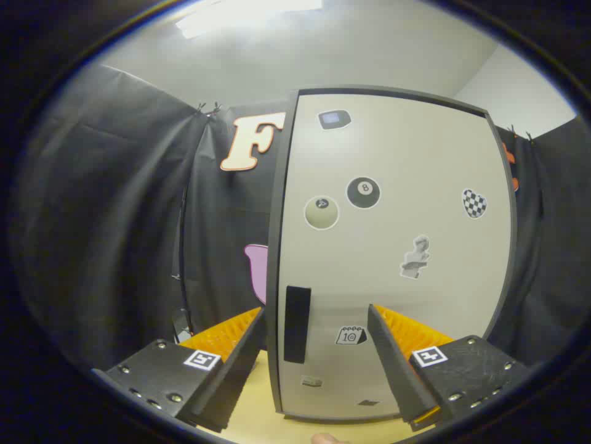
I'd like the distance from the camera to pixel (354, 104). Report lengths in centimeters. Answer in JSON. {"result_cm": 26.7}
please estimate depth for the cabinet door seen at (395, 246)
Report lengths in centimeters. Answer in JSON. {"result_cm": 22.2}
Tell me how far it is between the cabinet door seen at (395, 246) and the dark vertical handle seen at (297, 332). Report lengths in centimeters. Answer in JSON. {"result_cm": 18.2}
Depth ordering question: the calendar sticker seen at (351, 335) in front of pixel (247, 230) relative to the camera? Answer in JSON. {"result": true}
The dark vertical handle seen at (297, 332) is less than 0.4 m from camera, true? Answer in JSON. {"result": true}
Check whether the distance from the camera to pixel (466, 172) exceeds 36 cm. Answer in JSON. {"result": false}
